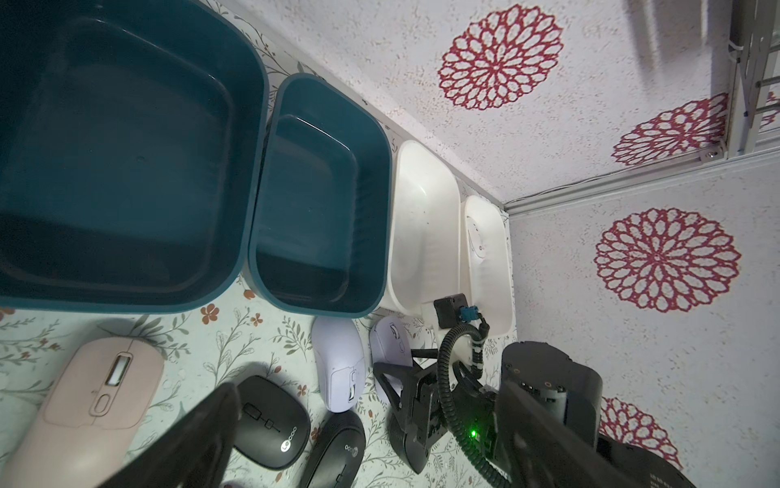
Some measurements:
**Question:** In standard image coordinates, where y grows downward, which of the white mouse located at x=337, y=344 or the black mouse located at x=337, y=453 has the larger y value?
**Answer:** the black mouse

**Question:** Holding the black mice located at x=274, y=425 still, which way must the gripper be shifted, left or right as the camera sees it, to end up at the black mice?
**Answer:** left

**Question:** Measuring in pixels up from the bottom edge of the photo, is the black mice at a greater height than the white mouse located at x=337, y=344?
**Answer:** no

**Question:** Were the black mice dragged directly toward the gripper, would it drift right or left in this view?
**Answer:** right

